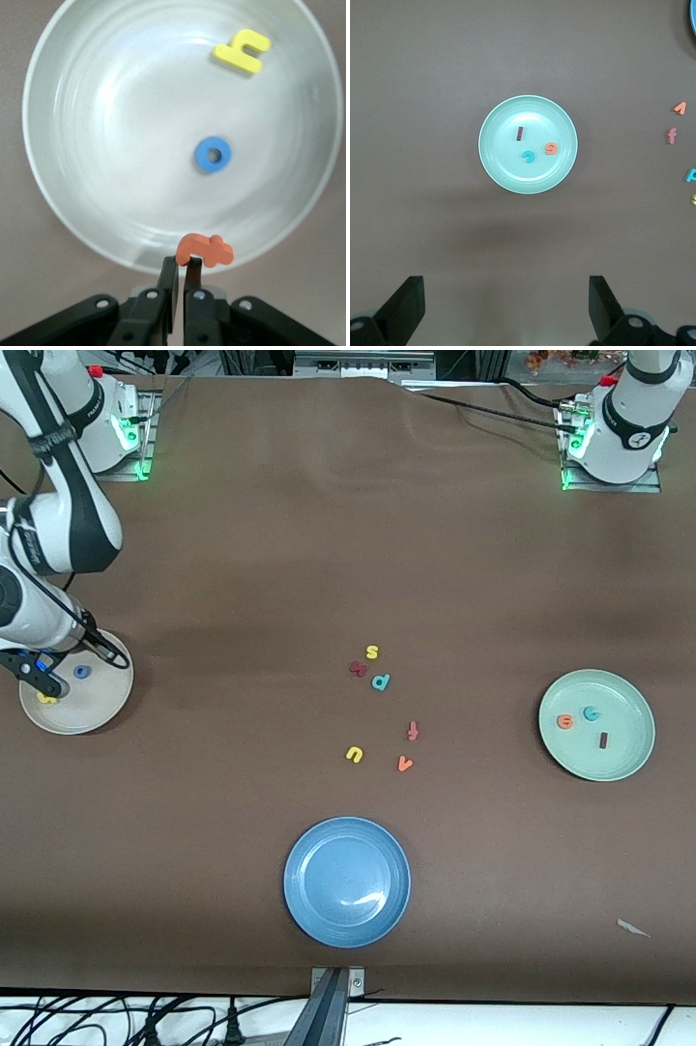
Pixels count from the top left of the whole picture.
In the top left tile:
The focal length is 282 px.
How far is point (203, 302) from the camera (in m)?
0.113
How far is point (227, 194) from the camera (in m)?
0.214
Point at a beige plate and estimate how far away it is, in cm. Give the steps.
Location: (63, 215)
Edge pixels: (23, 135), (341, 135)
Span in pixels = 341 - 23 = 318 px
Actual span ~ 19.9 cm
Depth = focal length * actual span / span in pixels = 282 * 19.9 / 318 = 17.6 cm
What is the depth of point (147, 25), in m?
0.168
